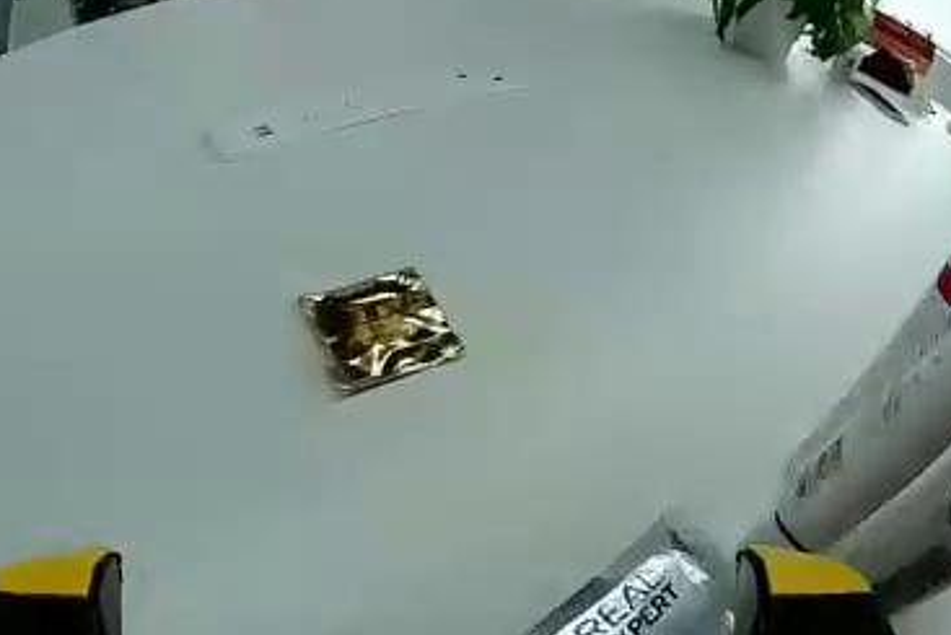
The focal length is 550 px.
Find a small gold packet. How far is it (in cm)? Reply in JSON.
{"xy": [384, 327], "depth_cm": 26.4}
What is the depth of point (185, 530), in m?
0.186
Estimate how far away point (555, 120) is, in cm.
43.4
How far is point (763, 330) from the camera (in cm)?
27.5
